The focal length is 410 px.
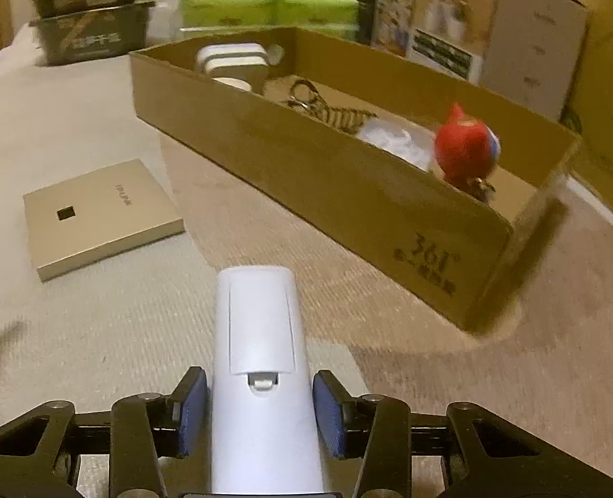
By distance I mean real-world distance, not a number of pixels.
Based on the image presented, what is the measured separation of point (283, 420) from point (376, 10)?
2.152ft

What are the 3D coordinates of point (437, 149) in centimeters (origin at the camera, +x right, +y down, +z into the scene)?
(8.6, -6.5, 25.8)

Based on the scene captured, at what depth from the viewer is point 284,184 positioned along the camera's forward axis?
245mm

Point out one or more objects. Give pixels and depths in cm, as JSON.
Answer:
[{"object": "white remote control", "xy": [261, 340], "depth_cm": 14.0}]

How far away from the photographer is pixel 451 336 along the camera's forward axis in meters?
0.19

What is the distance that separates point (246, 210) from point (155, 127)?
14.8 cm

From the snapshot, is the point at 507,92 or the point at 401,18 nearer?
the point at 507,92

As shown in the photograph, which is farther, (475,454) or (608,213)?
(608,213)

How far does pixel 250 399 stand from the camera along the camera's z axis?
124 millimetres

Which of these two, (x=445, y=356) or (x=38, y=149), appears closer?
(x=445, y=356)

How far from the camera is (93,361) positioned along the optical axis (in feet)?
0.52

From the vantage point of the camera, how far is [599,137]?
33.6 cm

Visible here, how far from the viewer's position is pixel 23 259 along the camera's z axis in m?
0.20

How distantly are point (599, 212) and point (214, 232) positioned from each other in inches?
13.71

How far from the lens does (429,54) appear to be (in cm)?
38.8

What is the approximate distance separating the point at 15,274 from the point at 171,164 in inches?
5.46

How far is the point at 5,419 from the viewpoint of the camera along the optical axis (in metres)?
0.13

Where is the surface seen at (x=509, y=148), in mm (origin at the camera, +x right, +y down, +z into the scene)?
(181, -90, 332)
